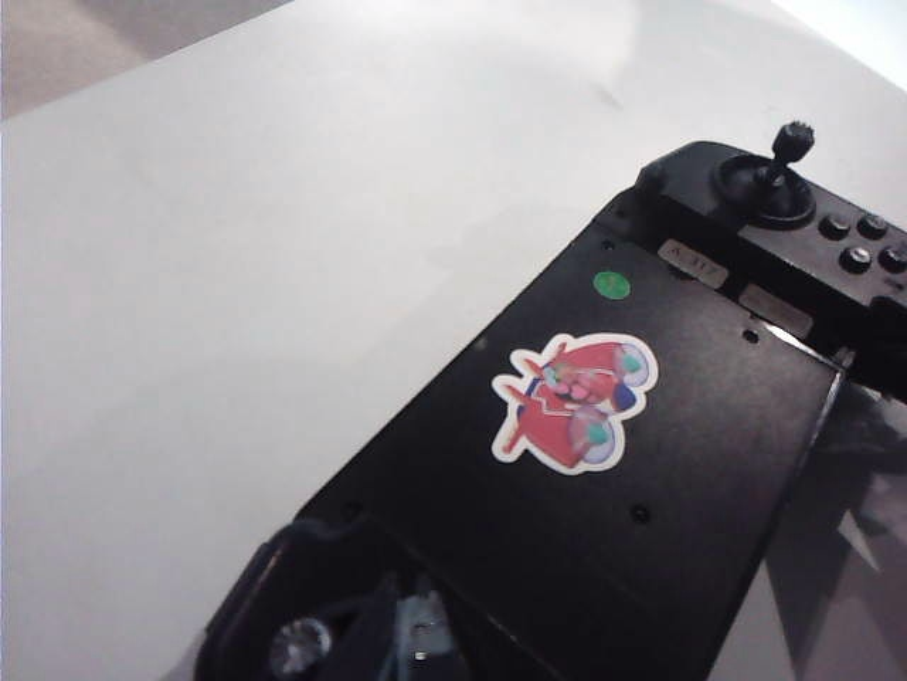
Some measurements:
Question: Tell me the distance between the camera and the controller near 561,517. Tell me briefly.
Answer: I'd say 138 mm.

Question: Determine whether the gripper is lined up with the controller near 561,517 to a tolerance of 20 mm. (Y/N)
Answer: N

